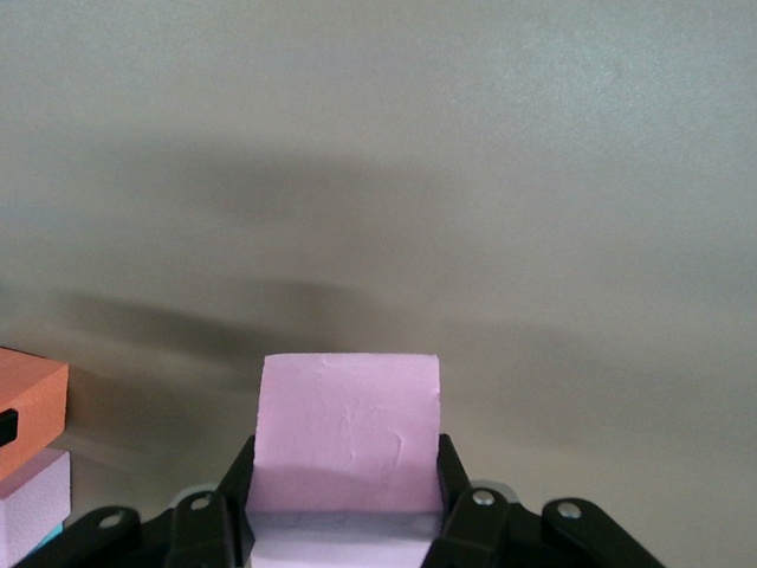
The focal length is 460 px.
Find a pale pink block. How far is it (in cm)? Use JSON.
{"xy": [348, 434], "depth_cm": 13.5}
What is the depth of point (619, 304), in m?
0.27
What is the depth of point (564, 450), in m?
0.31
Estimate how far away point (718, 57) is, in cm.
22.1
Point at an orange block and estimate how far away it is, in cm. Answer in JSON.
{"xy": [32, 381], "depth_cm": 30.0}
